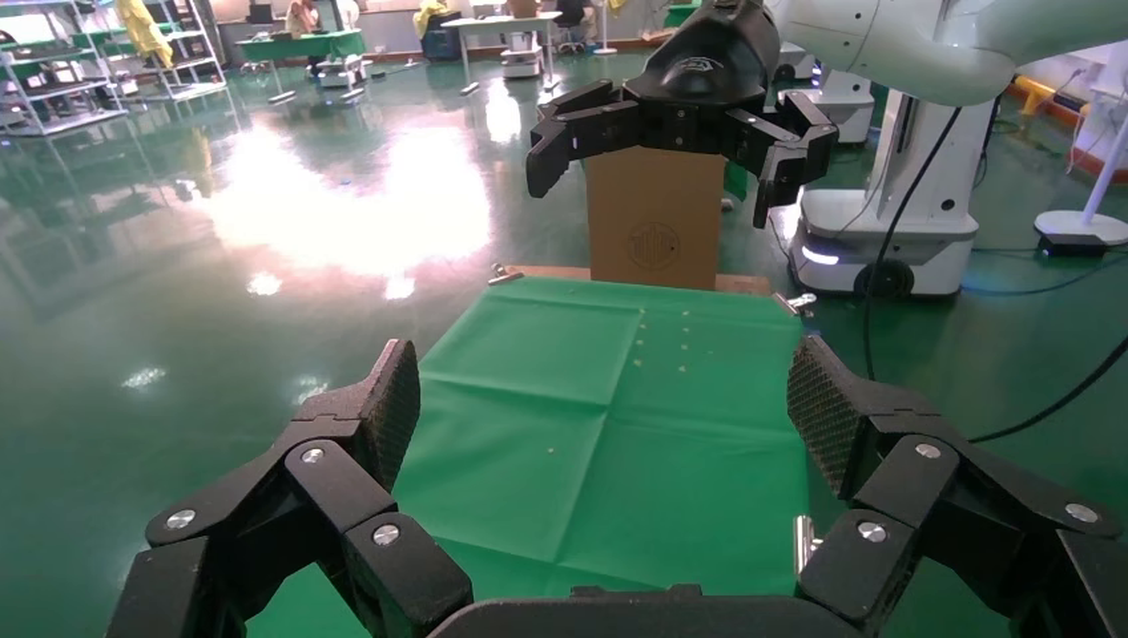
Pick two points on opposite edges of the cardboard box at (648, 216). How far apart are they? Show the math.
Physical span ≈ 38.5 cm
Edges: (588, 213), (719, 221)
Apparent span = √((719 − 588)² + (221 − 213)²) = 131 px
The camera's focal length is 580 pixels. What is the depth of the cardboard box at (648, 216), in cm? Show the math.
Distance from the camera = focal length × physical span ÷ apparent span = 580 × 38.5 ÷ 131 = 170.5 cm
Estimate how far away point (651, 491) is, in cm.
69.8
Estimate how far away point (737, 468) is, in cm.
72.0
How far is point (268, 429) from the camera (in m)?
1.884
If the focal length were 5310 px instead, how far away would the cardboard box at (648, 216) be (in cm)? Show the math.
Distance from the camera = focal length × physical span ÷ apparent span = 5310 × 38.5 ÷ 131 = 1560.6 cm
